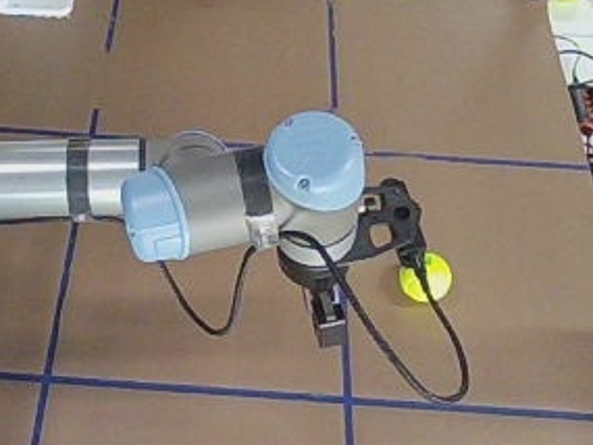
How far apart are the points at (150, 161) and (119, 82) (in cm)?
62.0
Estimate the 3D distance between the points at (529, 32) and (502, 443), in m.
0.760
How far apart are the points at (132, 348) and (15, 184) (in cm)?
40.8
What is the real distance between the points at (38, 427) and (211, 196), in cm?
54.1
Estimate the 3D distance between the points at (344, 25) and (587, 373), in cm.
69.4
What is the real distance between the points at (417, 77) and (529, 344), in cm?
48.8
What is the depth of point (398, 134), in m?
1.258
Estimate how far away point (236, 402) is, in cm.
100.4
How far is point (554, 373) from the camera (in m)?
1.028
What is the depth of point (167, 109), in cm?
128.6
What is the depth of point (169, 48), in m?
1.364
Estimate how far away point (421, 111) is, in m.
1.283
